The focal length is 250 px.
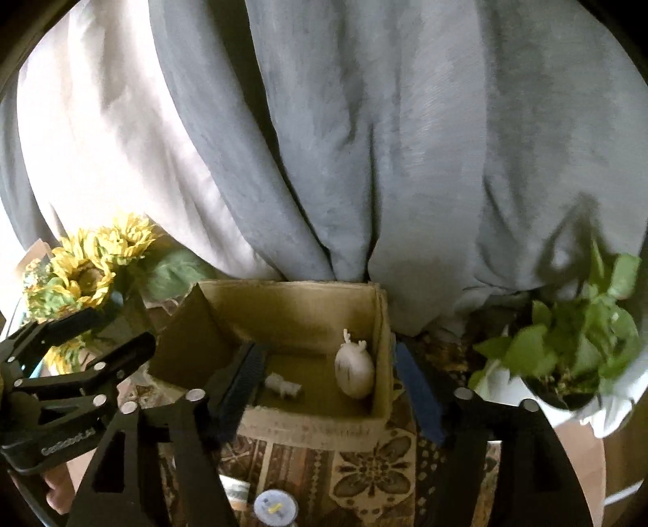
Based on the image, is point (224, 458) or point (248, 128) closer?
point (248, 128)

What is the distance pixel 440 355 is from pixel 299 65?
1.276ft

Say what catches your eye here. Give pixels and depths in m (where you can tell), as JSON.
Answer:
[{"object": "white pot", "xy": [503, 386], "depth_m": 0.174}, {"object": "patterned cloth", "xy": [373, 474], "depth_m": 0.228}, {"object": "label", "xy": [276, 509]}]

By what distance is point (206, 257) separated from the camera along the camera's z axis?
1.064 ft

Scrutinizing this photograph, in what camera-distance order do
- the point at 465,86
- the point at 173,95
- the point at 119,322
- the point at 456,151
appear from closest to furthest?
the point at 465,86 < the point at 456,151 < the point at 173,95 < the point at 119,322

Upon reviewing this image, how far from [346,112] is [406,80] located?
6.7 cm

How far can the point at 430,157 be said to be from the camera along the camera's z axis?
0.483 feet

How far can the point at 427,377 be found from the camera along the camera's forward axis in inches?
3.34

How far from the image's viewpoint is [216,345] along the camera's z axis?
0.33m

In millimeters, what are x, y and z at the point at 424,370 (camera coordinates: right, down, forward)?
(38, 36, 89)

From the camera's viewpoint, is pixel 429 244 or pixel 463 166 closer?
pixel 463 166

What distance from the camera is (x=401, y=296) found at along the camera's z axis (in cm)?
27.0

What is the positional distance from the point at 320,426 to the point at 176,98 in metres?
0.32

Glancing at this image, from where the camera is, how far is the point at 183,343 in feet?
0.84

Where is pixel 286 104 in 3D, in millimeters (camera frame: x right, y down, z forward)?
(-34, -144, 167)

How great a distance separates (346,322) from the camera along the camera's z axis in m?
0.30

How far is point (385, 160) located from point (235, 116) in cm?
13.4

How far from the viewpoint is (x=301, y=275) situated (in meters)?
0.30
